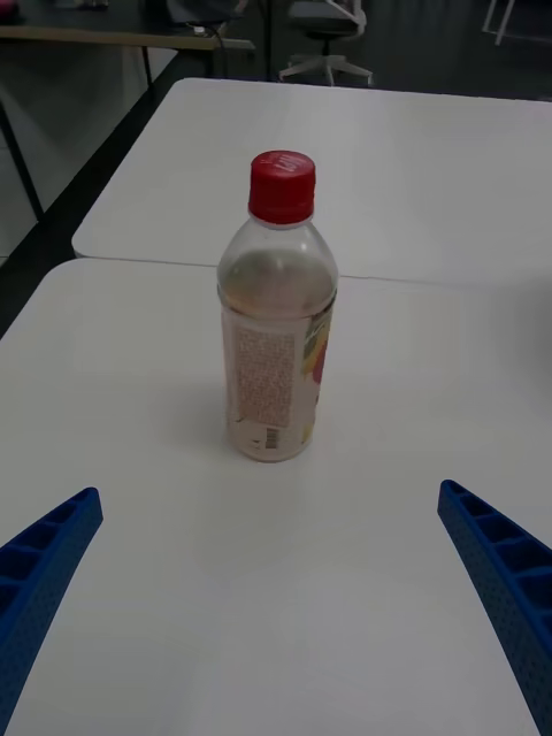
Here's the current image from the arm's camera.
The physical width of the bottle comes out to 2.3 inches.
Seen from the camera, the bottle lies at a depth of 8.9 inches.
